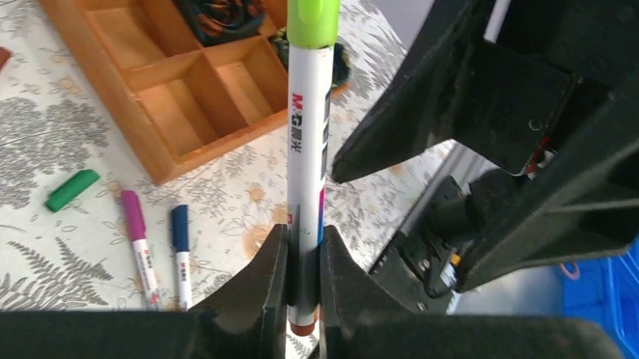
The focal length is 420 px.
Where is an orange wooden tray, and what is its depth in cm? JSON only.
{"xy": [127, 127], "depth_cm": 35.1}
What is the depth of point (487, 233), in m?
0.12
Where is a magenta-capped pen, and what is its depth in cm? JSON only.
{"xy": [137, 237], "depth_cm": 32.8}
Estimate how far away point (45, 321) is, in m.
0.03
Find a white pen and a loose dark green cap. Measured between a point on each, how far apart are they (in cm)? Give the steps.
White pen: at (308, 136), depth ≈ 9.9 cm
Loose dark green cap: at (72, 189), depth ≈ 31.2 cm
Offset in the image plane ≈ 18.1 cm
Depth offset = 31.2 - 9.9 = 21.3 cm
Straight-line distance = √(offset in the image plane² + depth offset²) = √(18.1² + 21.3²) = 28.0 cm
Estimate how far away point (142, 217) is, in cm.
33.8
